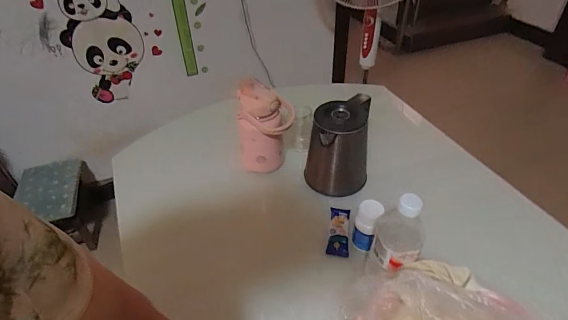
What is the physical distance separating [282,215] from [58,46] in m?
1.107

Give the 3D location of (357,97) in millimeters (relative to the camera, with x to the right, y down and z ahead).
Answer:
(169, -143, 840)

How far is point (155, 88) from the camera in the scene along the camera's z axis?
1609 mm

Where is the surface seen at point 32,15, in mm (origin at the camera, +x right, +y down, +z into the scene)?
(-889, -511, 1266)

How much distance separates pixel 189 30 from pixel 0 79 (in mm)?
767

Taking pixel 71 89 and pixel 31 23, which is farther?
pixel 71 89

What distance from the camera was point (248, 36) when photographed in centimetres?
167.4

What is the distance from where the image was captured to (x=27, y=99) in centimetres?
146.4

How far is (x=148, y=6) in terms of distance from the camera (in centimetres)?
141.1

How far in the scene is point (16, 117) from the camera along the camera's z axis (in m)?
1.496

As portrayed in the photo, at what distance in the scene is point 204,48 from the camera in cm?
167.6

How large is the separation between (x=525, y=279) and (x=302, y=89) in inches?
33.88

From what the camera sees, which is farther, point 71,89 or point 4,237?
point 71,89

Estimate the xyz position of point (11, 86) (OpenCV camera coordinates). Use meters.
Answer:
(-1.085, -0.293, 1.418)

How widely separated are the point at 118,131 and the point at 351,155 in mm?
1265

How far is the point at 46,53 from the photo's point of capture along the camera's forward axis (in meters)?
1.371

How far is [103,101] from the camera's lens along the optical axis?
156.0cm

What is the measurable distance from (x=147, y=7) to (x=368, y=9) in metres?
0.860

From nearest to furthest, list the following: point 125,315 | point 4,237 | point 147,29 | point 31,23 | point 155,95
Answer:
point 4,237, point 125,315, point 31,23, point 147,29, point 155,95

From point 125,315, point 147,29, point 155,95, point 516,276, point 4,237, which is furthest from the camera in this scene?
point 155,95

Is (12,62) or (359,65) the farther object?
(359,65)

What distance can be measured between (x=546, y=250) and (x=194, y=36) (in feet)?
4.853

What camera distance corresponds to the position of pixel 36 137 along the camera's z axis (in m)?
1.566
